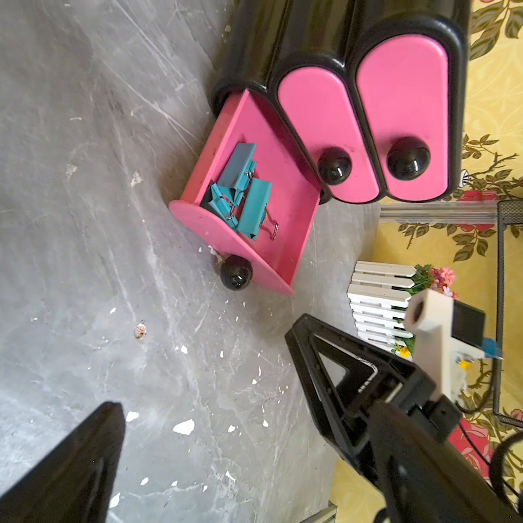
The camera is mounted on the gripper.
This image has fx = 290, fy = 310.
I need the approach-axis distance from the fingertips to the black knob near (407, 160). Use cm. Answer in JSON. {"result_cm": 15.1}
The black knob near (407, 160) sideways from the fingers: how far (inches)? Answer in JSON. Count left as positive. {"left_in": -4.6}
